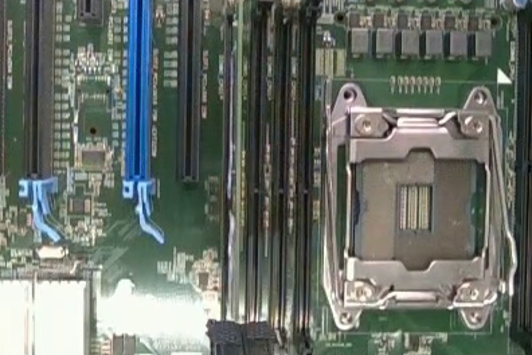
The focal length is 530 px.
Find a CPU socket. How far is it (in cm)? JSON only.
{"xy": [417, 233], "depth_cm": 22.4}
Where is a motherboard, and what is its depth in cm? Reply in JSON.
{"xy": [285, 89], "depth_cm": 22.3}
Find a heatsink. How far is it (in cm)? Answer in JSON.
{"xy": [31, 324], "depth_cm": 21.5}
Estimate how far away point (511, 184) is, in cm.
22.8
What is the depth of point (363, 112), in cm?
22.1
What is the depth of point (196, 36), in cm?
22.1
